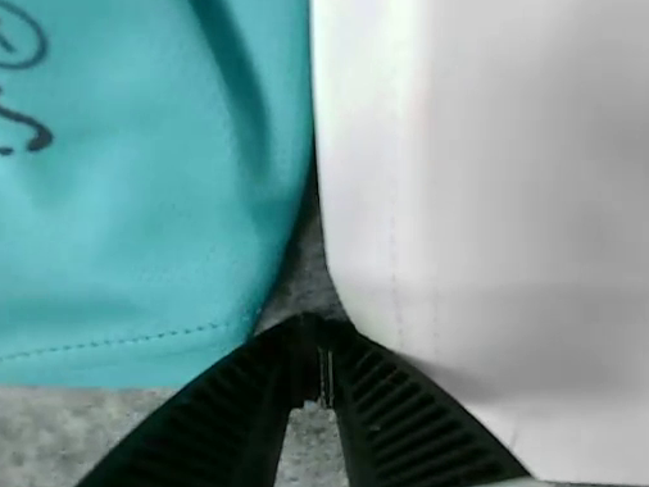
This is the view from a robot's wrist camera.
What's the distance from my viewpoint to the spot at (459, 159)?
102 mm.
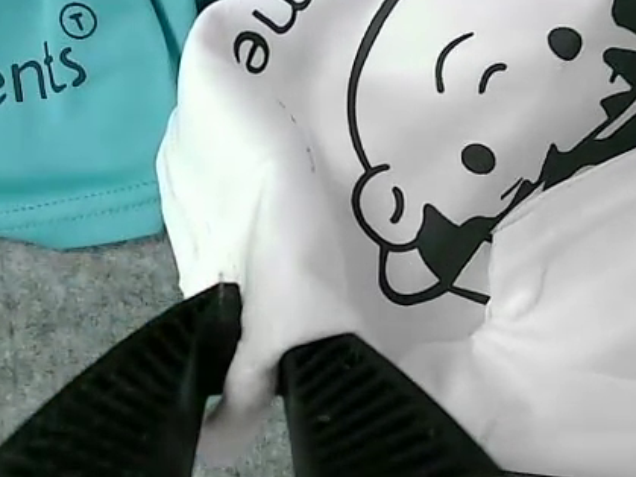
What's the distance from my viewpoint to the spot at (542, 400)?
237 mm.
